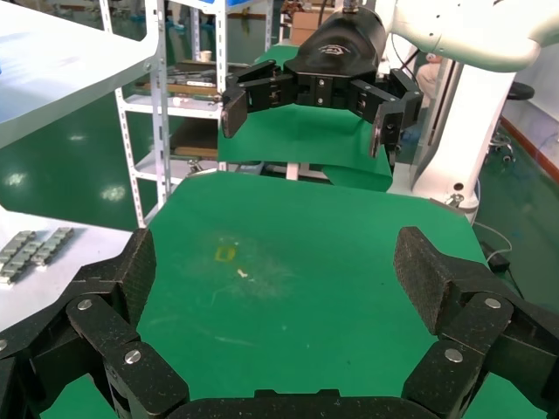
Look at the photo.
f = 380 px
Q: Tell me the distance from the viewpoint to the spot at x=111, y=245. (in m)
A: 0.773 meters
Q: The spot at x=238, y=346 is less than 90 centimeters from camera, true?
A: yes
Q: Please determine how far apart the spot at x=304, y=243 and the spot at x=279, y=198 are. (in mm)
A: 145 millimeters
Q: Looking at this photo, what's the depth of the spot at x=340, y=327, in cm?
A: 53.2 centimeters
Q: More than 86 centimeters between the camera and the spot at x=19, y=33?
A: no
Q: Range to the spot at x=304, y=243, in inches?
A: 26.5 inches
